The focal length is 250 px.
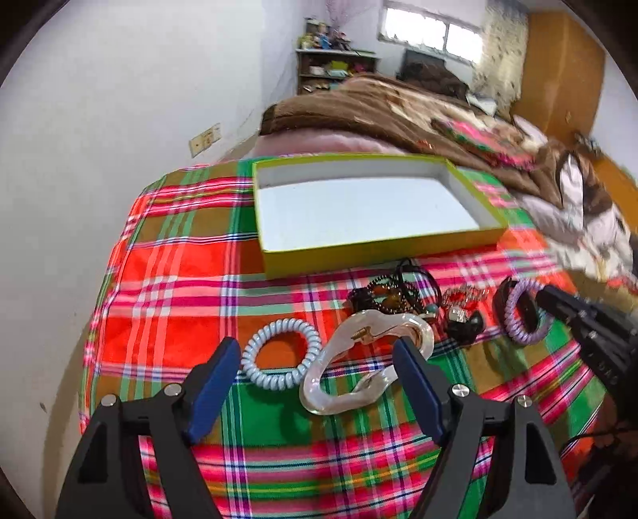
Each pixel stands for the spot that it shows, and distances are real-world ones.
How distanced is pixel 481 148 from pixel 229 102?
122.4 cm

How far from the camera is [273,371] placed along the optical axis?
155mm

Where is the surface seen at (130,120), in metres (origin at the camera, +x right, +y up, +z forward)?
(-0.635, 0.529, 0.533)

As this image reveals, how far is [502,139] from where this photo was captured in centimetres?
66.4

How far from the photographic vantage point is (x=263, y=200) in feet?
0.87

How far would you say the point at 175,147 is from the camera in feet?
2.68

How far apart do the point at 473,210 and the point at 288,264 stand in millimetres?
262

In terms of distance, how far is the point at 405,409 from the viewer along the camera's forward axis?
141mm

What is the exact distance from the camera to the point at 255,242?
22.7 centimetres

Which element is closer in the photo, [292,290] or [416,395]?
[416,395]

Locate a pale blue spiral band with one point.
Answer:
(281,353)

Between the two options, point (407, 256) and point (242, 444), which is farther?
point (407, 256)

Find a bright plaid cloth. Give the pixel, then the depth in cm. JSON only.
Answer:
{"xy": [179, 279], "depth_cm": 19.0}

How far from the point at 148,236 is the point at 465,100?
262.1cm

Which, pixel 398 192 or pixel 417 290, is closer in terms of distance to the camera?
pixel 417 290

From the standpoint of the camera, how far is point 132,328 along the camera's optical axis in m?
0.16

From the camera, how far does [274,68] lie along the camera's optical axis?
1.31 metres

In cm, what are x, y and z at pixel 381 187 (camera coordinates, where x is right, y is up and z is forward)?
(8.5, 11.2, 29.2)

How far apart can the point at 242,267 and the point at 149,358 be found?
0.362ft
